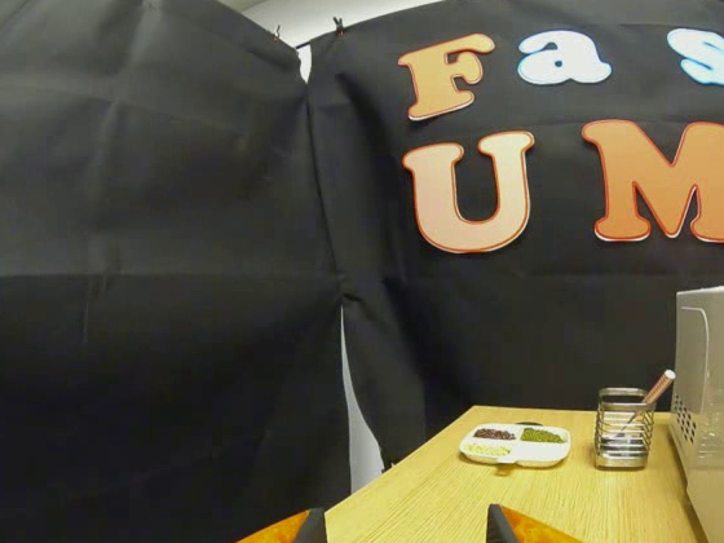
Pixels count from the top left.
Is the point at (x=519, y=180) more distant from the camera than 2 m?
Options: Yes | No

No

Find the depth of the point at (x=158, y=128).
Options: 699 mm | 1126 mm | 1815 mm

699 mm

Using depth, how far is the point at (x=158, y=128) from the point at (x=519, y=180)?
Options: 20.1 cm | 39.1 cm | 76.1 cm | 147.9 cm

76.1 cm

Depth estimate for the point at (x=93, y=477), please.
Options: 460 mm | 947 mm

460 mm

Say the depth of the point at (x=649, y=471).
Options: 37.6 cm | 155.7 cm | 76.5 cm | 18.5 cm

37.6 cm

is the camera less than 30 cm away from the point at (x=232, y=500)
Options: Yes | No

No

